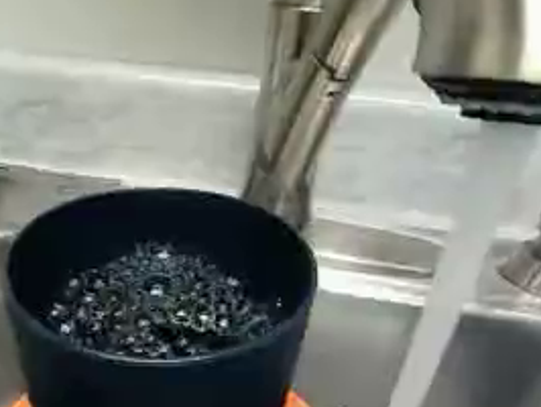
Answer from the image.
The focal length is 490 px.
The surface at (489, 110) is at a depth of 14.4 centimetres.
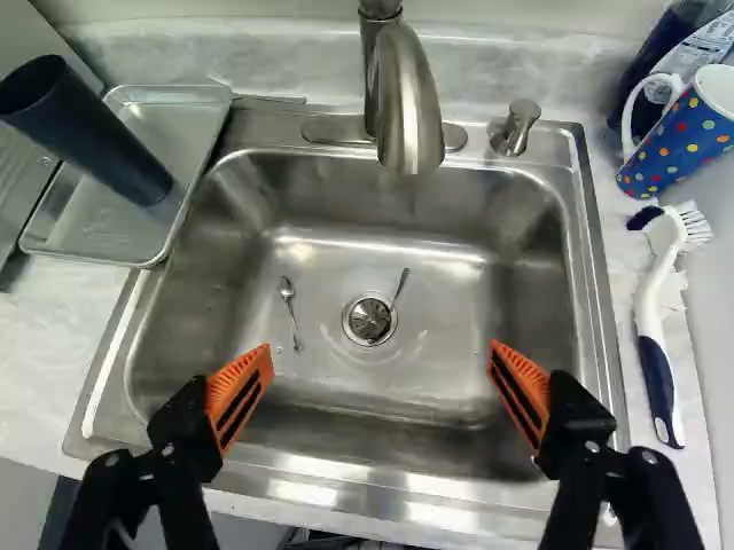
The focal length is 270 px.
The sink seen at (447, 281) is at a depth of 55.1 centimetres.
